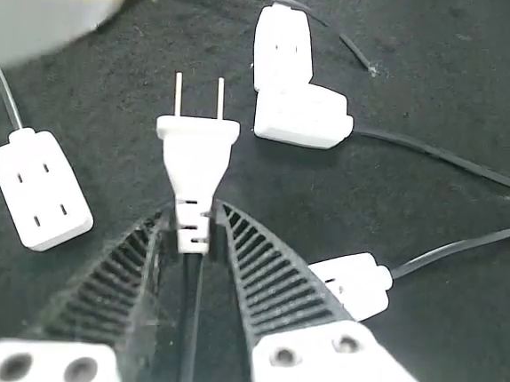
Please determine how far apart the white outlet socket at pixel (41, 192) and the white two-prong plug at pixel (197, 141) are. About 4 in apart.
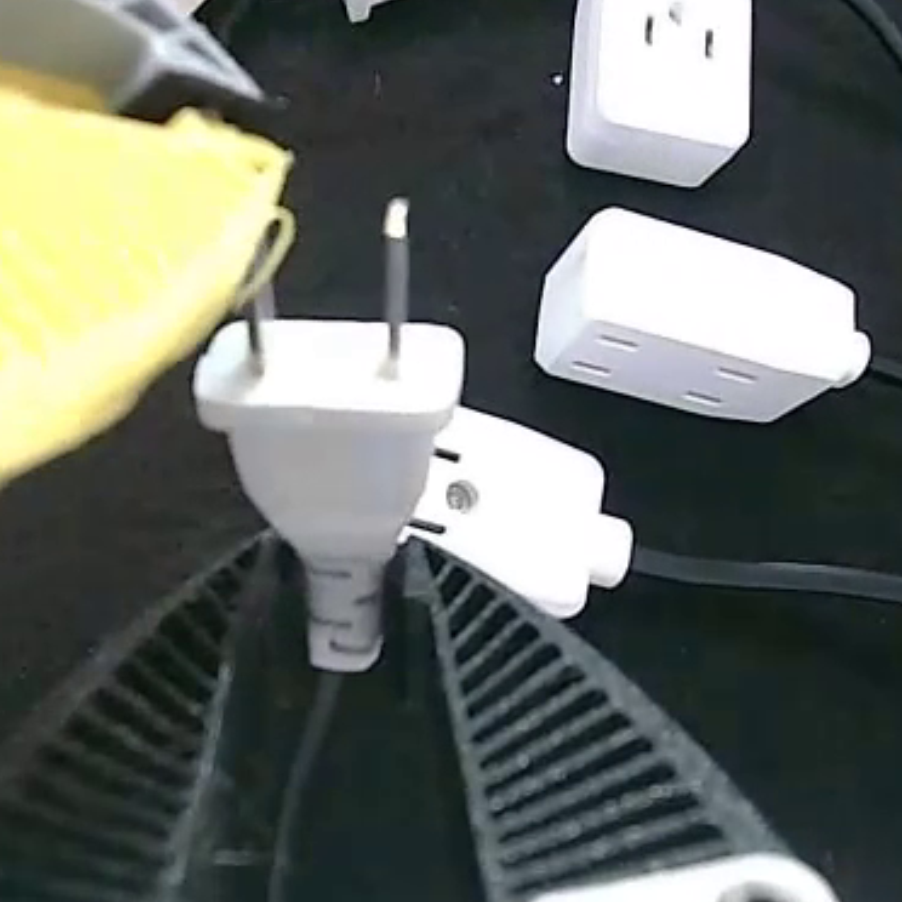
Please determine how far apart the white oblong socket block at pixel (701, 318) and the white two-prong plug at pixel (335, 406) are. About 4 in apart.
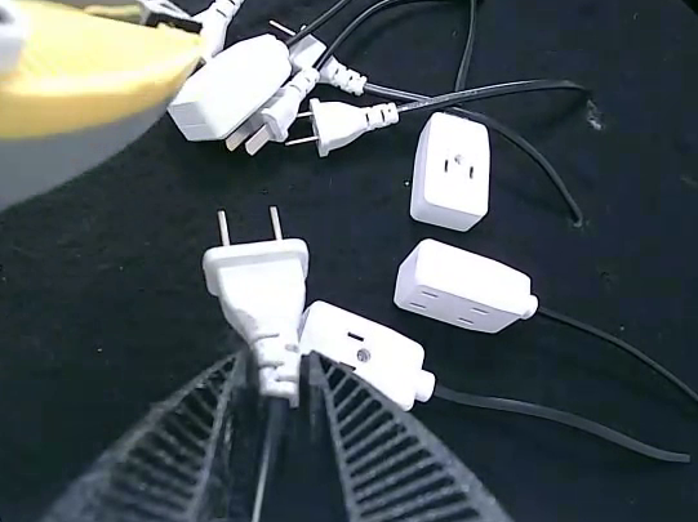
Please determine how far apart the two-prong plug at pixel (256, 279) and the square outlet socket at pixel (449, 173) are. About 6 in apart.
